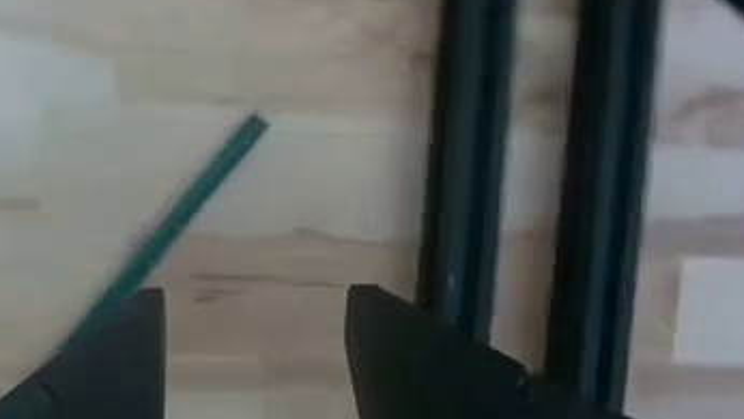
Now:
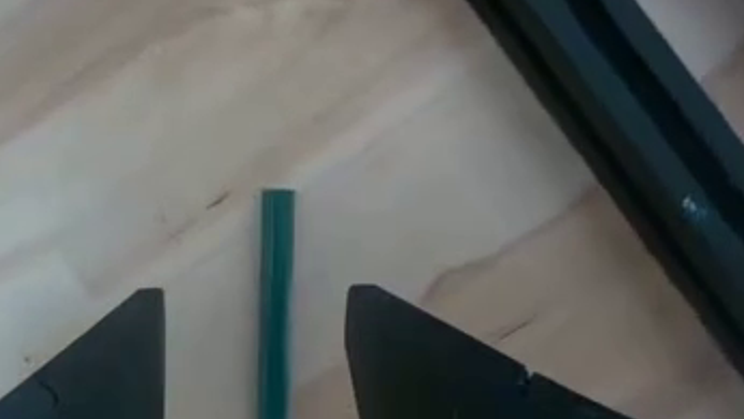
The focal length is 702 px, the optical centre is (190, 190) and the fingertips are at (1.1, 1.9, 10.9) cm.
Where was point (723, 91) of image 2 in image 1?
[509, 243]
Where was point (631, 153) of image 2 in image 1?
[445, 235]
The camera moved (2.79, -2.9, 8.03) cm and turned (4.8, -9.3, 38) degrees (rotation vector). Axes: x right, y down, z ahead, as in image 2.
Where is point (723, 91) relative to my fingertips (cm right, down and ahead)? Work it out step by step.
In image 1: (509, 243)
Lens distortion: small
Without the rotation = (509, 243) rotated by (-4.8, 9.3, -38) degrees = (629, 40)
Shift in x = 629 - 723 = -94 px
Pixels from centre = 629 - 190 = 439 px
Depth = (focal length * move right - pixels from centre * move ahead) / shift = (702 * 2.79 - 439 * 8.03) / (-94) = (1958.58 - 3525.17) / (-94) = -1566.59 / (-94) = 16.7 cm
Right of the camera ~ 12.9 cm
Down from the camera ~ -2.4 cm
From the fingertips = (right, down, depth) - fingertips = (12.9, -2.4, 16.7) - (1.1, 1.9, 10.9) = (11.8, -4.3, 5.8) cm
Between the fingers? no
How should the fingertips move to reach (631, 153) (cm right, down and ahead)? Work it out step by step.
In image 1: (445, 235)
Lens distortion: small
Without the rotation = (445, 235) rotated by (-4.8, 9.3, -38) degrees = (565, 78)
Shift in y = 78 - 153 = -75 px
Pixels from centre = 78 - 190 = -112 px
Depth = (focal length * move down - pixels from centre * move ahead) / shift = (702 * (-2.9) - (-112) * 8.03) / (-75) = (-2035.8 - (-899.36)) / (-75) = -1136.44 / (-75) = 15.2 cm
Right of the camera = (x - centre x) * depth / focal length = (631 - 190) * 15.2 / 702 = 9.5 cm
Down from the camera = (y - centre y) * depth / focal length = (153 - 190) * 15.2 / 702 = -0.8 cm
From the fingertips = (right, down, depth) - fingertips = (9.5, -0.8, 15.2) - (1.1, 1.9, 10.9) = (8.4, -2.7, 4.3) cm
Between the fingers? no
